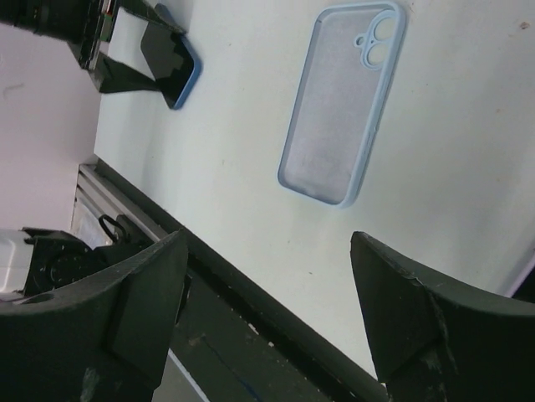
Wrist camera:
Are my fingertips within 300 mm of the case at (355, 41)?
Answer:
Yes
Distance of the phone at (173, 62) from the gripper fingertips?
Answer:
341 mm
